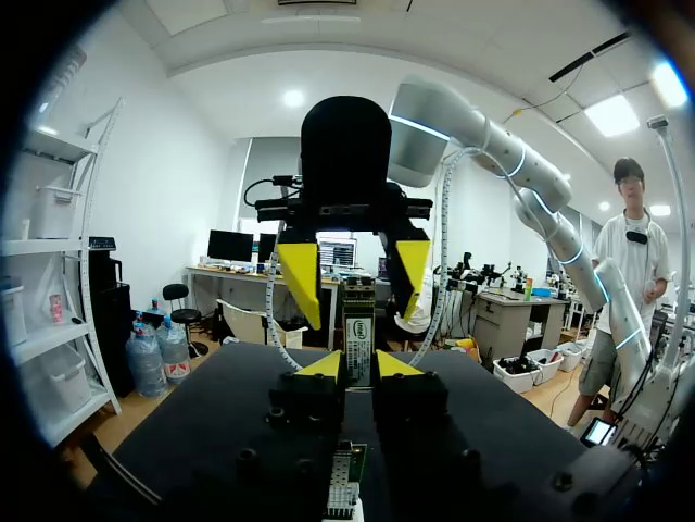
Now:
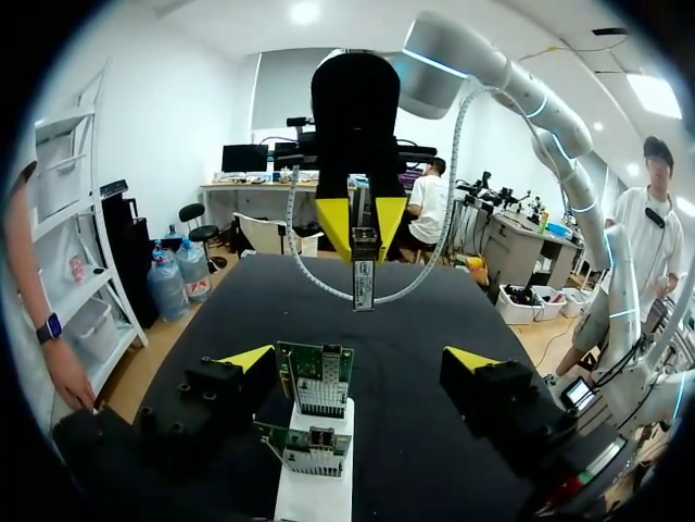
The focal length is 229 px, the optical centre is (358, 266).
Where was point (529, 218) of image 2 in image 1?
[513, 289]
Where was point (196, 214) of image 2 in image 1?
[179, 295]
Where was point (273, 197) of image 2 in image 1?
[256, 288]
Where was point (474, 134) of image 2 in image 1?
[451, 217]
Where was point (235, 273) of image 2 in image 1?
[217, 357]
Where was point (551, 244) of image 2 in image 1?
[539, 307]
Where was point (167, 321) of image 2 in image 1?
[143, 396]
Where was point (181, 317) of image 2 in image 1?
[158, 395]
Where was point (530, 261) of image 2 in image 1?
[521, 330]
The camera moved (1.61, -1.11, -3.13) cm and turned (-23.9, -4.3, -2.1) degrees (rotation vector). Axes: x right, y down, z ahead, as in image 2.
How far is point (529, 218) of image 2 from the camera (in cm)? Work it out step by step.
In image 1: (513, 289)
Lens distortion: too large to triangulate
Estimated depth ≈ 225.6 cm
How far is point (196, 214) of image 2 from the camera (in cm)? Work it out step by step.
In image 1: (179, 295)
Lens distortion: too large to triangulate
Estimated depth ≈ 176.4 cm
